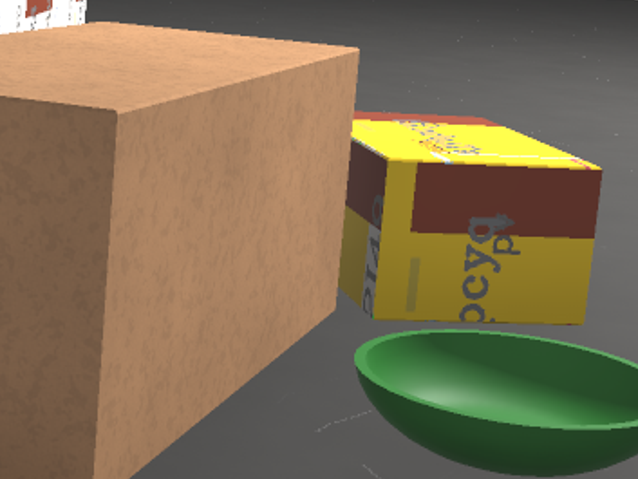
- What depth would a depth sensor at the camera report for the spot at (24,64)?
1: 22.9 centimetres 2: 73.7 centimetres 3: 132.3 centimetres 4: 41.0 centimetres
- 4: 41.0 centimetres
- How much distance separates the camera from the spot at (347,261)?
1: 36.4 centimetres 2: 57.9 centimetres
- 2: 57.9 centimetres
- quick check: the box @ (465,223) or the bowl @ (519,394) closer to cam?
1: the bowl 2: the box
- 1: the bowl
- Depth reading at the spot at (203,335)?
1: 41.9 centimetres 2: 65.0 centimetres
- 1: 41.9 centimetres
